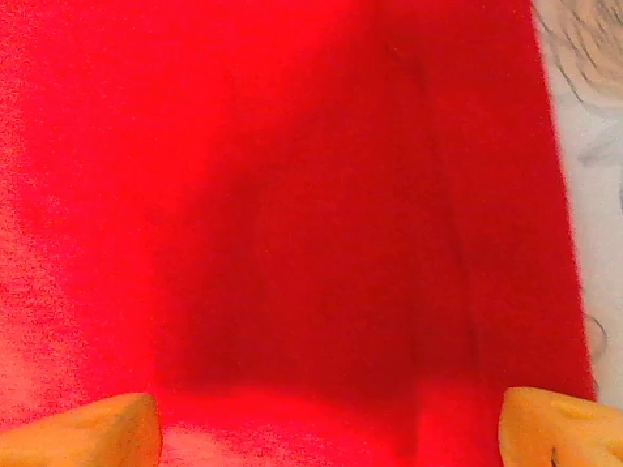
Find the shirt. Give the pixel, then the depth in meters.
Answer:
(229, 144), 0.103 meters

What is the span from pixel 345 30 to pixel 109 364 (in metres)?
0.085

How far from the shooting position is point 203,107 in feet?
0.337

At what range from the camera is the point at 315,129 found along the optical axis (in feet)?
0.326

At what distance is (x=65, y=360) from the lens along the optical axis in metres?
0.112

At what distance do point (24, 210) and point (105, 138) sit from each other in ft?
0.079

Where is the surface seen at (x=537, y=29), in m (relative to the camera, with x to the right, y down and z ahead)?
(0.041, -0.037, 0.090)

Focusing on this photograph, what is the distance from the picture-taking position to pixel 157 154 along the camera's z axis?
10.6cm

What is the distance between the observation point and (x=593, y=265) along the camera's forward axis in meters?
0.095

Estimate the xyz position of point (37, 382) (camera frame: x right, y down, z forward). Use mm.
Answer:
(-60, 33, 113)

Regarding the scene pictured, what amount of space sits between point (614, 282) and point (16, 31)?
130 mm

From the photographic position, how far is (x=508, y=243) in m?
0.097

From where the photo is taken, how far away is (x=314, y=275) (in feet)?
0.337

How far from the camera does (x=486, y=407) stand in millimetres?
101

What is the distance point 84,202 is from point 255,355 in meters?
0.049
